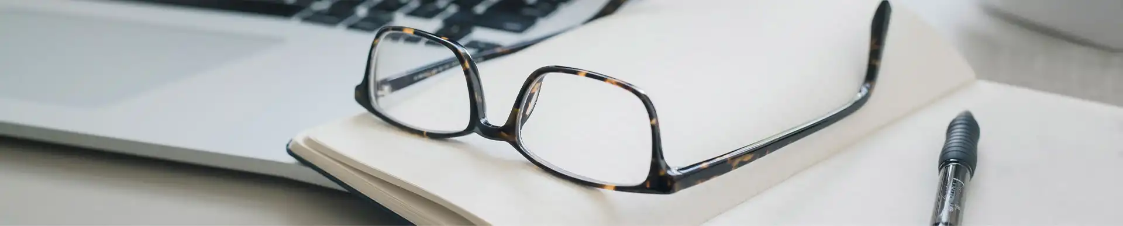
(1) The surface at column 908, row 107 farther than the surface at column 593, row 194 by? Answer in centimetres.
Solution: 8.8 cm
(2) Give me the range from the camera to the eyeglass right lens at pixel column 588, row 129. Answer in centimetres.
Solution: 27.9 cm
(3) How far does the surface at column 444, row 140 lie from the point of view of this shot? Answer in centimetres.
Solution: 28.5 cm
(4) is the surface at column 840, row 120 closer than 60 cm to the camera
Solution: yes
(5) Roughly how far is the eyeglass right lens at pixel column 588, row 129 from the surface at column 840, row 120 in the actual scene? Answer in centimetres.
Solution: 10.0 cm
(6) What's the 3D distance the surface at column 444, row 140 to the surface at column 593, row 194? Answer in centimetres.
Solution: 5.8 cm
